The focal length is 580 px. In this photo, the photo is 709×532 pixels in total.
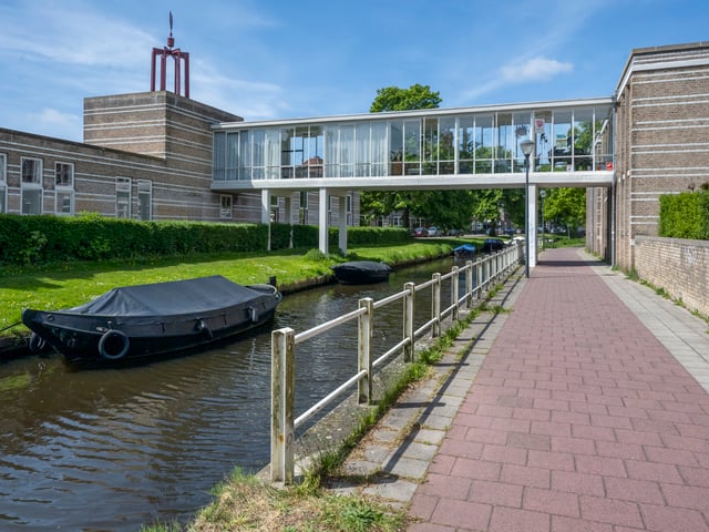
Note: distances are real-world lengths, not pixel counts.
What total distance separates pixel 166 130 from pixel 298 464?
28.2 metres

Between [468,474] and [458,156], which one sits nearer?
[468,474]

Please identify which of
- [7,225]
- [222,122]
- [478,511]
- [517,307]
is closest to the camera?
[478,511]

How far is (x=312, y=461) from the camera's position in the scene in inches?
153

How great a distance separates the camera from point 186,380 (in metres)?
8.46

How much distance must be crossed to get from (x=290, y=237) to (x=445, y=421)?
27859 mm

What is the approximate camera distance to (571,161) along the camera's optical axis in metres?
25.4

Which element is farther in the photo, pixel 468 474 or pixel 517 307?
pixel 517 307

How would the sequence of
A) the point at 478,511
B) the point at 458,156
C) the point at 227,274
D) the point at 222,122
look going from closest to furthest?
the point at 478,511
the point at 227,274
the point at 458,156
the point at 222,122

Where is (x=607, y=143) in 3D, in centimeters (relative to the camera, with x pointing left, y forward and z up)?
(-1190, 2724, 576)

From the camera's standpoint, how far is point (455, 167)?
27.4 meters

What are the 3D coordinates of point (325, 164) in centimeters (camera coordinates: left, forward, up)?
(154, 3037, 532)

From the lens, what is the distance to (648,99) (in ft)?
67.7

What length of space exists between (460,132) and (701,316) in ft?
60.3

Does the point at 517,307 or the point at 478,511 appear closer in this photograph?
the point at 478,511

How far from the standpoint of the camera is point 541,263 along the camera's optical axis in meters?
29.2

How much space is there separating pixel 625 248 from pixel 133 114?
952 inches

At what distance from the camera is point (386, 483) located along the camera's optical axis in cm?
365

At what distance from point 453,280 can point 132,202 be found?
2152 cm

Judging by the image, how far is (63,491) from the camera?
187 inches

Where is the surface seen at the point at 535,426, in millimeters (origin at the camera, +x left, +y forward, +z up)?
(-1495, 4780, -1321)

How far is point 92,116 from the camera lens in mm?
30723

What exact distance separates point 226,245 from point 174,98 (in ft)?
31.0
